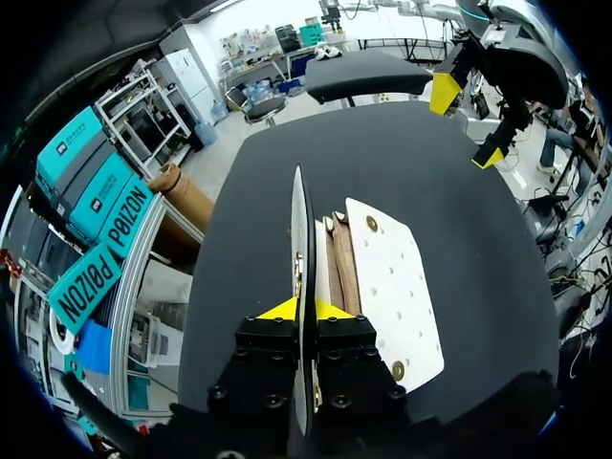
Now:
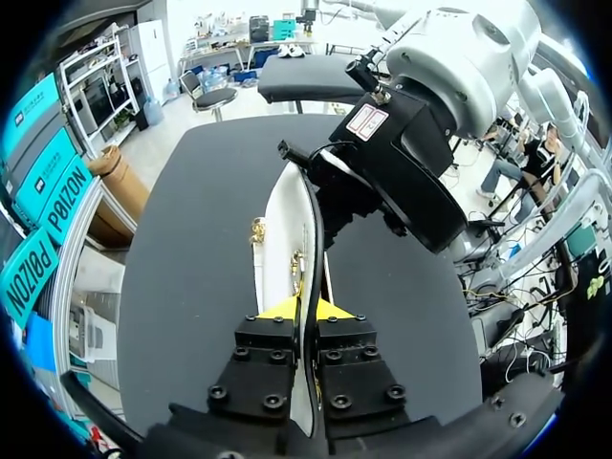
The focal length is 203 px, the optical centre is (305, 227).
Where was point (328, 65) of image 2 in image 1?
[367, 59]
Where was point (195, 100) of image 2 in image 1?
[246, 114]
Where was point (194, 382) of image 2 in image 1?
hidden
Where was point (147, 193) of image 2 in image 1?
[212, 205]
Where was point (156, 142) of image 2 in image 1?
[214, 160]
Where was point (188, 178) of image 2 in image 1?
[256, 180]
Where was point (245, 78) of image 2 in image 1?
[289, 88]
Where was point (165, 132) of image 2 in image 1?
[222, 149]
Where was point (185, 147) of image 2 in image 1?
[246, 153]
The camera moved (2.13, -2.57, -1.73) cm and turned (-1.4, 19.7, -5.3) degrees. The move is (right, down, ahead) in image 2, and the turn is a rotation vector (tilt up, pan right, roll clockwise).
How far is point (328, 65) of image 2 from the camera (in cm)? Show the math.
Match in image 1: (367, 59)
Lens distortion: too large to triangulate
Depth by eye ≈ 115.3 cm
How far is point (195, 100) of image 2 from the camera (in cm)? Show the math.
Match in image 1: (246, 114)
Lens distortion: too large to triangulate
Depth by eye ≈ 119.9 cm
